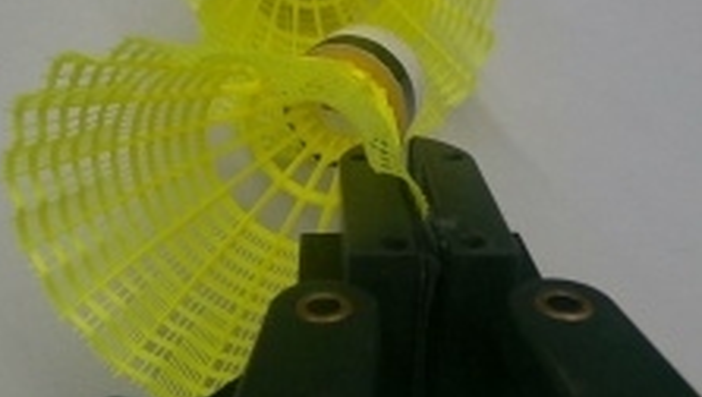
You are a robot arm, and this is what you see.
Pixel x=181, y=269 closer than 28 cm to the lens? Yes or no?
yes
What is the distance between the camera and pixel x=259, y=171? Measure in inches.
About 6.0 in.
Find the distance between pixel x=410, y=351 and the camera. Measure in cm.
8.1 cm.
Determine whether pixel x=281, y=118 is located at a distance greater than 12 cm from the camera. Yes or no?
yes
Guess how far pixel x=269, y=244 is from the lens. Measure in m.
Close to 0.140 m.
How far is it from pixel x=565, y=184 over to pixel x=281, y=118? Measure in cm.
They're about 7.3 cm apart.
